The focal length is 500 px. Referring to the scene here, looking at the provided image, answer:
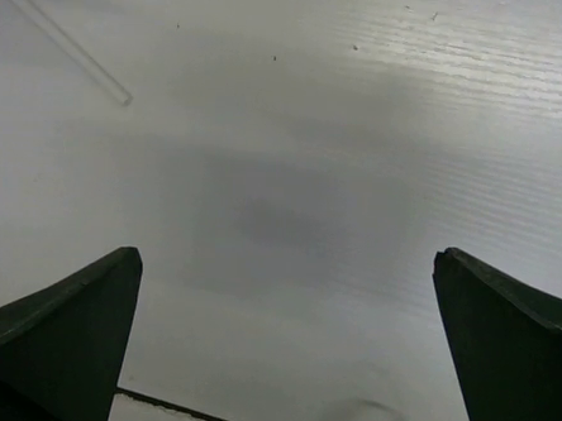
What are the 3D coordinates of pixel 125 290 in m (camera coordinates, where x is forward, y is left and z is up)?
(0.138, 0.042, -0.022)

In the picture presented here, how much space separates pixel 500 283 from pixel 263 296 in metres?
0.197

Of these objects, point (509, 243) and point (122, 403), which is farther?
point (122, 403)

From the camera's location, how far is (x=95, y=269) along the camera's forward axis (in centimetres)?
12.3

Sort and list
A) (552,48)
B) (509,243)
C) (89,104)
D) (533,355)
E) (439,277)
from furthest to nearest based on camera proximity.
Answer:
(89,104) → (509,243) → (552,48) → (439,277) → (533,355)

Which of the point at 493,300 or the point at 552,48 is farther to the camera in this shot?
the point at 552,48

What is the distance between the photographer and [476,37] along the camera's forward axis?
234 millimetres

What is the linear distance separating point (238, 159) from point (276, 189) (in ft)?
0.087

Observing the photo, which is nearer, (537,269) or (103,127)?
(537,269)

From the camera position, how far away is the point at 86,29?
27.5 cm

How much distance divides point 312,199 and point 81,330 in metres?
0.176

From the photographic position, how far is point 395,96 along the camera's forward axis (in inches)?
9.82

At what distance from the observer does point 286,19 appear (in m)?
0.251

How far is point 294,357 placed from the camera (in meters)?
0.300

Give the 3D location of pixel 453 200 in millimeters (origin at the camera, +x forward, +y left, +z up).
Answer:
(256, -90, 5)

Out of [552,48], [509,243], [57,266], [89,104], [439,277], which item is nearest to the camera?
[439,277]

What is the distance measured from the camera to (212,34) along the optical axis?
261mm

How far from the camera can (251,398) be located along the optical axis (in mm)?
314

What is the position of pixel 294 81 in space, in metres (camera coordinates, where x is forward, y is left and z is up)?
(0.258, -0.007, 0.068)

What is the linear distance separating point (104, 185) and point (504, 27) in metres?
0.234

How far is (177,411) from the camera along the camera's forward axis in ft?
1.077

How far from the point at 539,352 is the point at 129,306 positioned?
0.338 ft

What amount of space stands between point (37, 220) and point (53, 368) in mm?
244
